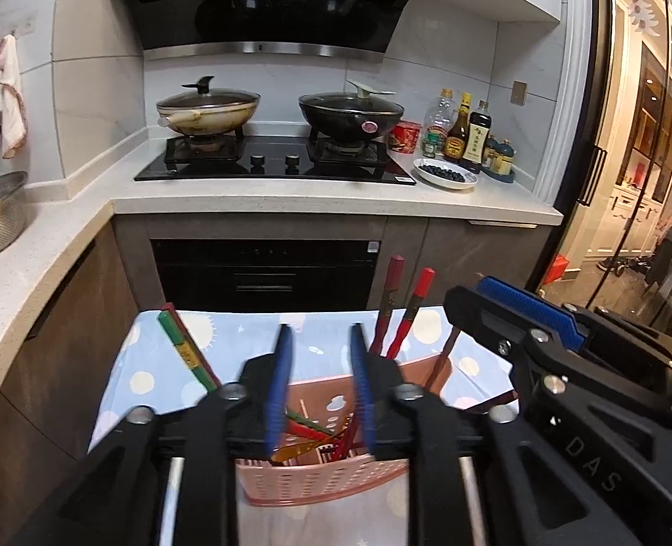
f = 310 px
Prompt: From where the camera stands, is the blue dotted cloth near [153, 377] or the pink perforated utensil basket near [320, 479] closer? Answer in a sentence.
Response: Comparing the blue dotted cloth near [153, 377] with the pink perforated utensil basket near [320, 479], the nearer to the camera is the pink perforated utensil basket.

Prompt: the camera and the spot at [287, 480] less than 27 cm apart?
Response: yes

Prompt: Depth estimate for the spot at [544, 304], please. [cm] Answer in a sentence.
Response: In camera coordinates, the spot at [544, 304] has a depth of 11.5 cm.

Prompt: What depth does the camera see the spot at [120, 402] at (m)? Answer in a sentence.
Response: The spot at [120, 402] appears at a camera distance of 0.289 m.

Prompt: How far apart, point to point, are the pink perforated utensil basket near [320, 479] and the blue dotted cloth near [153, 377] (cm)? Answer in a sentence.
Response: Between the pink perforated utensil basket near [320, 479] and the blue dotted cloth near [153, 377], the distance is 25.7 cm.

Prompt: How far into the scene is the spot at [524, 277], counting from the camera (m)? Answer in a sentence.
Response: Measured from the camera, the spot at [524, 277] is 1.001 m away.

